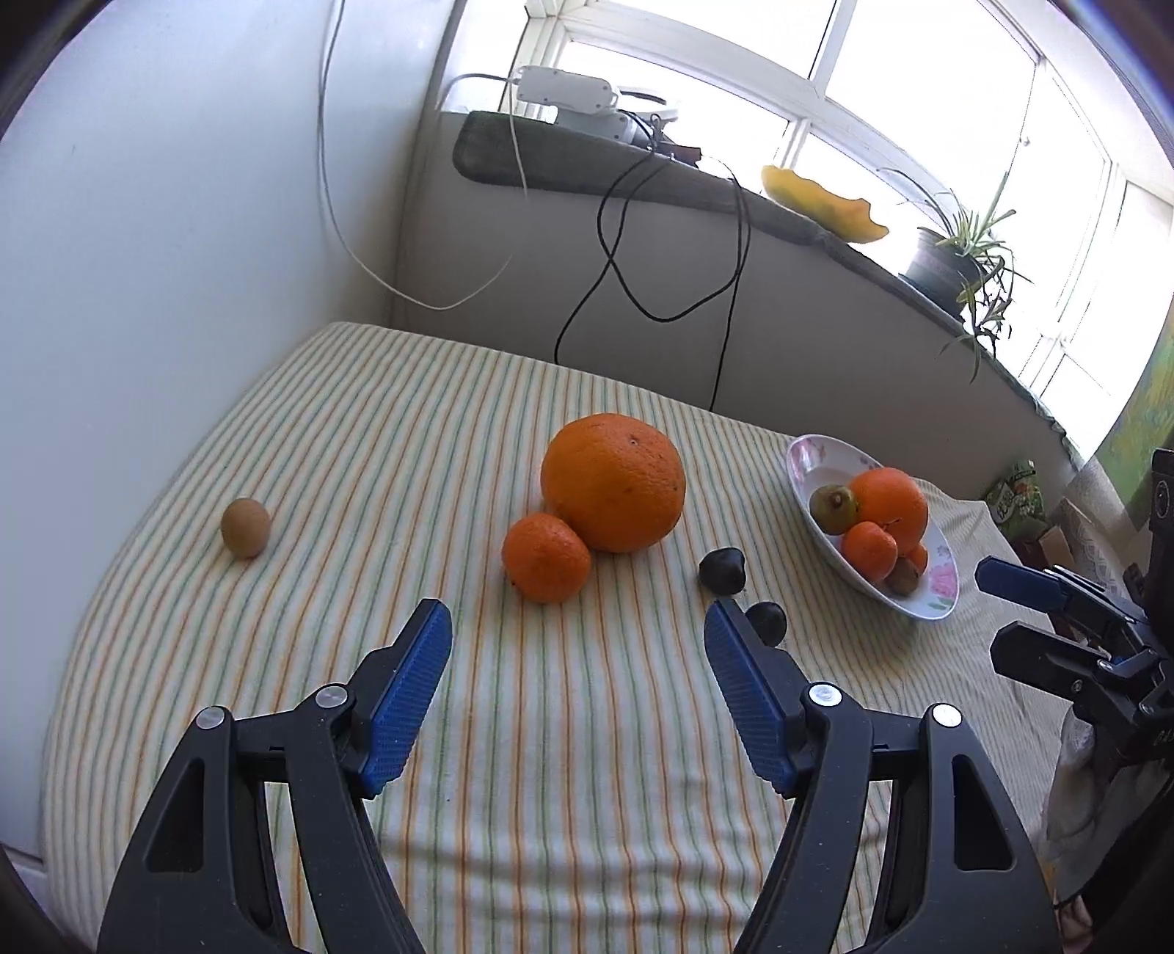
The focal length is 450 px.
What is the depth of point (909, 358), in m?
0.505
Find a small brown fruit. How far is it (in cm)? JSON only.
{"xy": [246, 528], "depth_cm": 15.3}
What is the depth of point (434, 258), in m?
0.439
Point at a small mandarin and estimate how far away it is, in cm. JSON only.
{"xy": [547, 558], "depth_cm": 17.6}
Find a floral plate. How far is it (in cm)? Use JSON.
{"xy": [932, 586], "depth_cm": 24.6}
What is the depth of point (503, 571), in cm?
19.8
